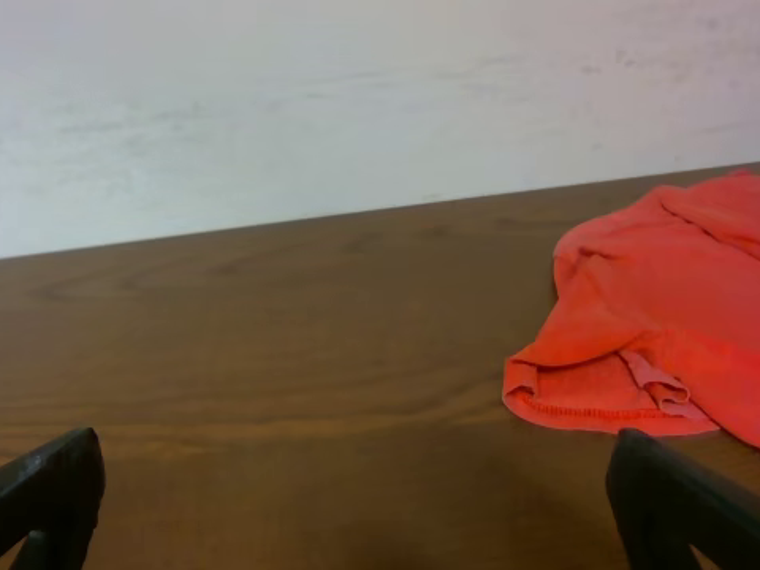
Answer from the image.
**Am I, at my fingertips, closer than 0.2m to the red fabric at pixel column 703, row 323?**
No

